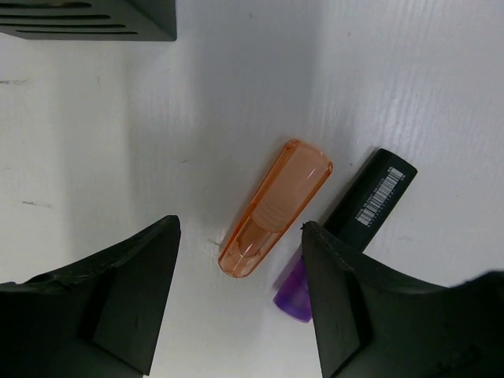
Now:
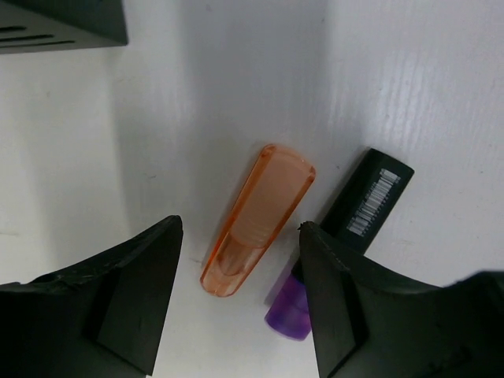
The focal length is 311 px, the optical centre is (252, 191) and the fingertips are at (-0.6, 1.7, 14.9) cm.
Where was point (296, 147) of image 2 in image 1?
[316, 144]
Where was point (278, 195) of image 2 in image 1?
[298, 184]
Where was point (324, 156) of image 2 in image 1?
[340, 153]
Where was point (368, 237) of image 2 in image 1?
[374, 228]
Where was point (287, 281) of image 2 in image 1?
[297, 265]
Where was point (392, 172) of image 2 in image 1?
[398, 170]
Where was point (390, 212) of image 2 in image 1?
[394, 206]
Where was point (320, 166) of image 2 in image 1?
[337, 162]
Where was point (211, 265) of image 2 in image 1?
[230, 247]
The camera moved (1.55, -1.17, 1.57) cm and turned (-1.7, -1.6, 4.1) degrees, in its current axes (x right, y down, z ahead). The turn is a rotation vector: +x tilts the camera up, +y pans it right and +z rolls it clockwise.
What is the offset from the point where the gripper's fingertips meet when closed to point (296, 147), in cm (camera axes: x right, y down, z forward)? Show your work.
Same point in image 1: (316, 144)
Lens distortion: small
With the camera's turn undone = (316, 144) rotated by (1.7, 1.6, -4.1) degrees = (322, 129)
Shift in x = 322 - 296 = 26 px
Pixels from centre = 322 - 252 = 70 px
Depth = (focal length × move right - pixels from centre × move ahead) / shift = (311 × 1.55 - 70 × 1.57) / 26 = (482.05 - 109.9) / 26 = 372.15 / 26 = 14.3 cm
Right of the camera = (x - centre x) × depth / focal length = (296 - 252) × 14.3 / 311 = 2.0 cm
Down from the camera = (y - centre y) × depth / focal length = (147 - 191) × 14.3 / 311 = -2.0 cm
Offset = (right, down, depth) - fingertips = (2.0, -2.0, 14.3) - (-0.6, 1.7, 14.9) = (2.6, -3.7, -0.6) cm
Is that point where the fingertips would close? no
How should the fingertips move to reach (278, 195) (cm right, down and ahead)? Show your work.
Same point in image 1: (298, 184)
Lens distortion: small
With the camera's turn undone = (298, 184) rotated by (1.7, 1.6, -4.1) degrees = (306, 171)
Shift in x = 306 - 278 = 28 px
Pixels from centre = 306 - 252 = 54 px
Depth = (focal length × move right - pixels from centre × move ahead) / shift = (311 × 1.55 - 54 × 1.57) / 28 = (482.05 - 84.78) / 28 = 397.27 / 28 = 14.2 cm
Right of the camera = (x - centre x) × depth / focal length = (278 - 252) × 14.2 / 311 = 1.2 cm
Down from the camera = (y - centre y) × depth / focal length = (195 - 191) × 14.2 / 311 = 0.2 cm
Offset = (right, down, depth) - fingertips = (1.2, 0.2, 14.2) - (-0.6, 1.7, 14.9) = (1.8, -1.5, -0.7) cm
Is that point where the fingertips would close? maybe
